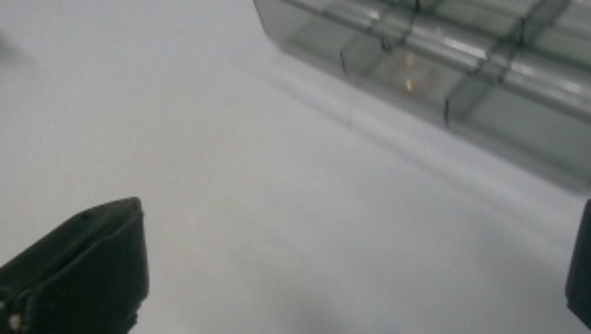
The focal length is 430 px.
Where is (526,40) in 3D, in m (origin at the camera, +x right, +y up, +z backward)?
(0.113, 0.061, -0.209)

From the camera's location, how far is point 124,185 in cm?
22.6

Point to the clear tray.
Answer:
[528,140]

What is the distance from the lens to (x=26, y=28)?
1.156ft

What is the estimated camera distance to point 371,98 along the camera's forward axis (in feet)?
0.734

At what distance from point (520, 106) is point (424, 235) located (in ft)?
0.257

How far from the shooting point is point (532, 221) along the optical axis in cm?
16.5

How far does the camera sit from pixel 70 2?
36.2 centimetres

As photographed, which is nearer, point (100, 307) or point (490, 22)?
point (100, 307)

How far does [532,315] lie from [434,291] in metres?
0.034

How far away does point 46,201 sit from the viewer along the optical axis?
23.3 centimetres

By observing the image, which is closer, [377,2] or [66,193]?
[66,193]

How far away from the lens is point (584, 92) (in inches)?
7.57

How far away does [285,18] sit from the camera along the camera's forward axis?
228 millimetres

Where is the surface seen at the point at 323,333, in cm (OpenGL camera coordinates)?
(1.0, -6.2, -15.8)

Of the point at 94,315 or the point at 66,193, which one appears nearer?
the point at 94,315

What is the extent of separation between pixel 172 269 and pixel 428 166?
123mm

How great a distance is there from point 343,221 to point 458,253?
49mm
